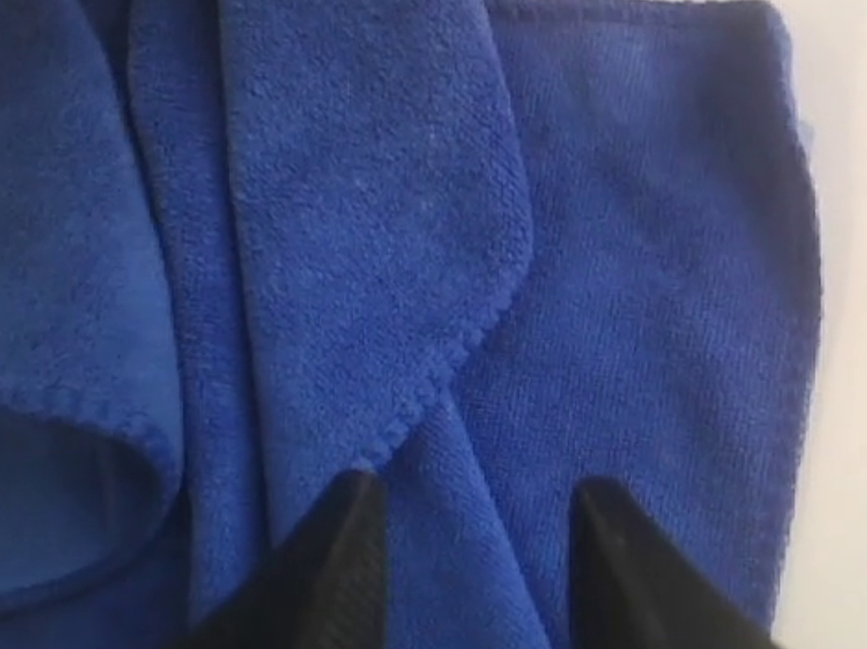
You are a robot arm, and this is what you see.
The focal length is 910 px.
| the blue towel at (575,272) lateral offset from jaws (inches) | right by 0.9 |
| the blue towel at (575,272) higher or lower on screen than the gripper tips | higher |
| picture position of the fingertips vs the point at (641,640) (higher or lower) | higher |
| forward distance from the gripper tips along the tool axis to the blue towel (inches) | 3.0 |
